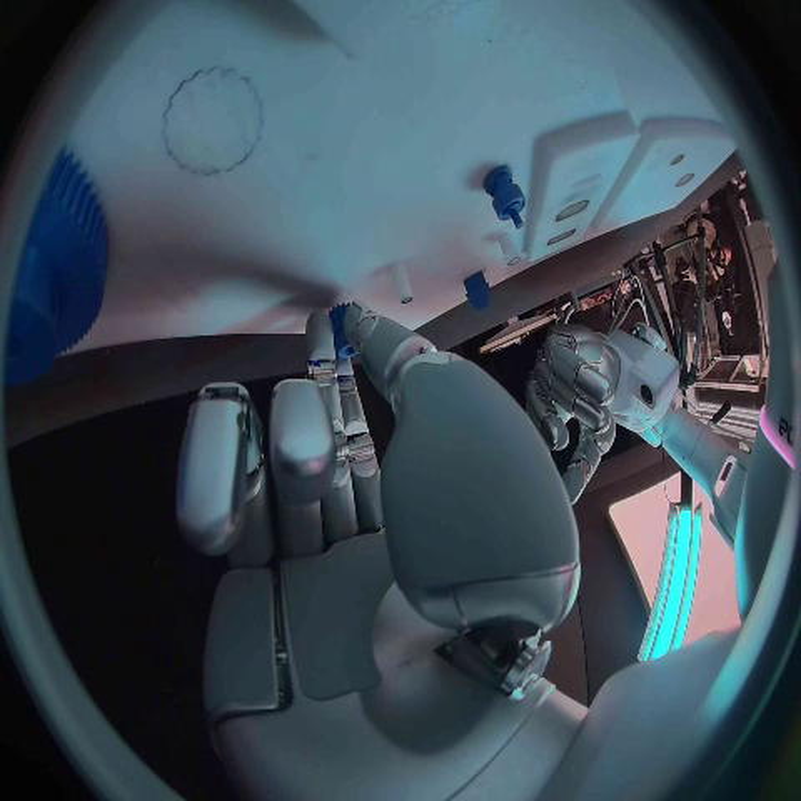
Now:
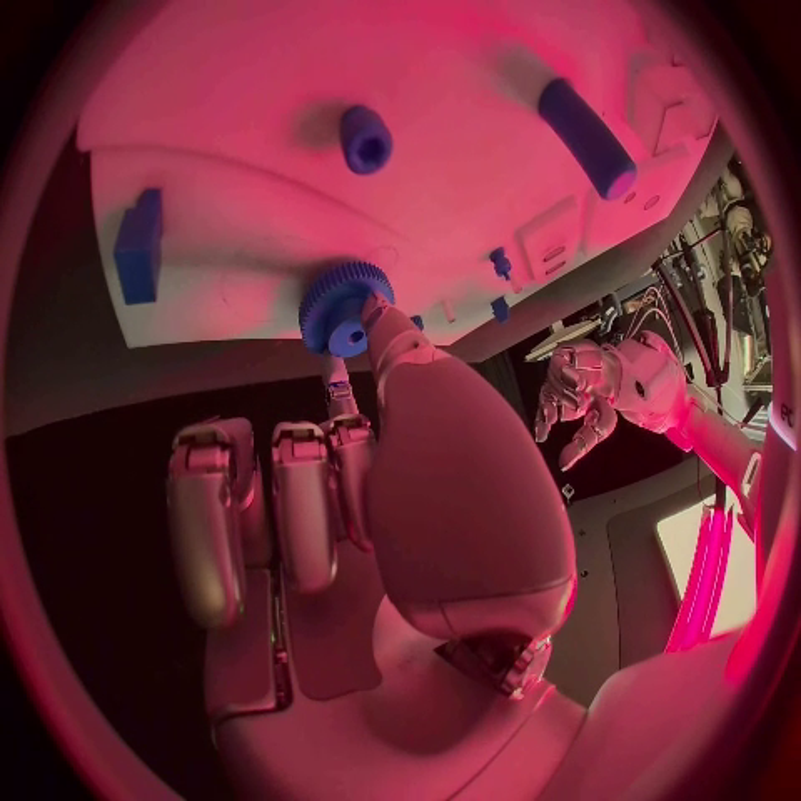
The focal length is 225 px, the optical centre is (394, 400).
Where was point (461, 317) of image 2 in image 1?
[420, 296]
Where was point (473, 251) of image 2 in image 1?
[462, 154]
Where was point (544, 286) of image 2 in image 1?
[531, 265]
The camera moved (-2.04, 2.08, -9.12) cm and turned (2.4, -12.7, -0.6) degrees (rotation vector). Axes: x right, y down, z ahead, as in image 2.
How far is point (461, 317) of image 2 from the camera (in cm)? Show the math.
Match in image 1: (420, 296)
Lens distortion: too large to triangulate
Estimated depth ≈ 27.1 cm
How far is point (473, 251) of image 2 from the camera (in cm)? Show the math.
Match in image 1: (462, 154)
Lens distortion: too large to triangulate
Estimated depth ≈ 14.7 cm
